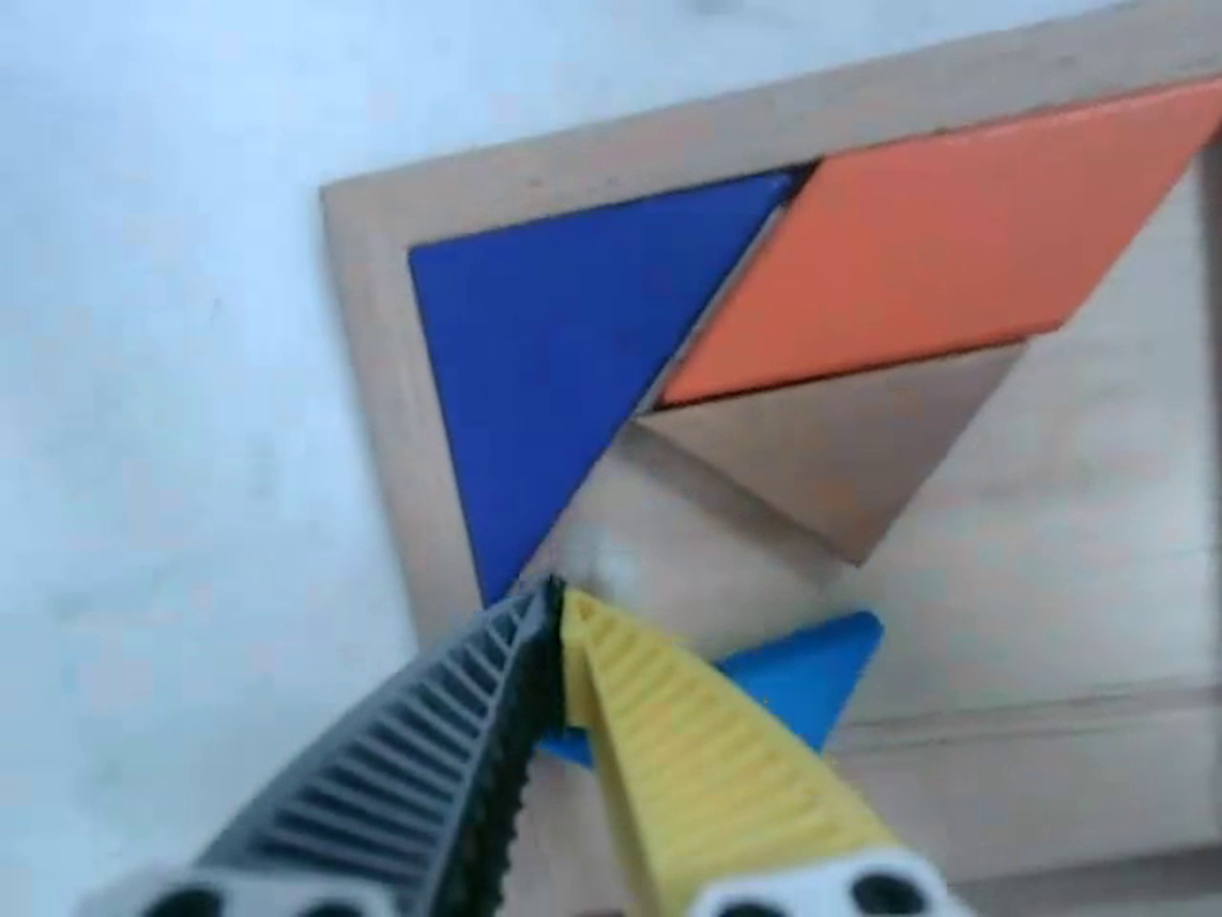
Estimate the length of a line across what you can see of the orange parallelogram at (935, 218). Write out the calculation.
Actual size ~ 2.5 cm
Opposite edges: (919, 138), (963, 349)
Size in the image = sqrt((963 - 919)**2 + (349 - 138)**2) = 216 px
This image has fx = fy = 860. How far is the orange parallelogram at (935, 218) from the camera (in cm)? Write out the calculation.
Depth = focal length * actual size / size in the image = 860 * 2.5 / 216 = 10.0 cm
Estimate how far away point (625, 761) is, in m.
0.09
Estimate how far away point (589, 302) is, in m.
0.10
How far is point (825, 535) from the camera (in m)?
0.11
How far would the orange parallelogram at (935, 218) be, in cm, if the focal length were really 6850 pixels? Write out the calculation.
Depth = focal length * actual size / size in the image = 6850 * 2.5 / 216 = 79.3 cm
